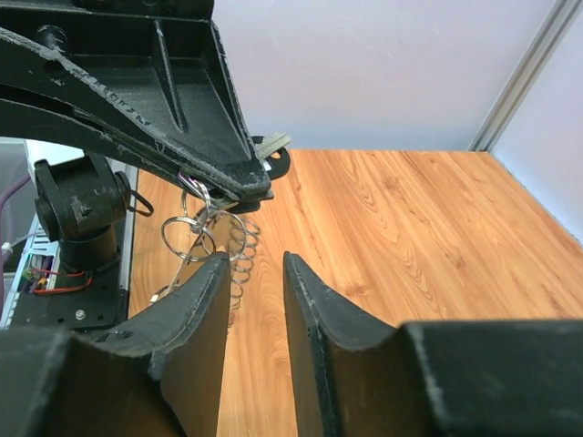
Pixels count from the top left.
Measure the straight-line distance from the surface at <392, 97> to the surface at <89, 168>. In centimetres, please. 58.1 cm
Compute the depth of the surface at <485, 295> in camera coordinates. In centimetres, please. 55.6 cm
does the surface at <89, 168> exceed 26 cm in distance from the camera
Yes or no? Yes
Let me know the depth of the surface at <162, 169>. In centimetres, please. 14.3 cm
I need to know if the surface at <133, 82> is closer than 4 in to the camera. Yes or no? No
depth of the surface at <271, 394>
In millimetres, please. 397 mm
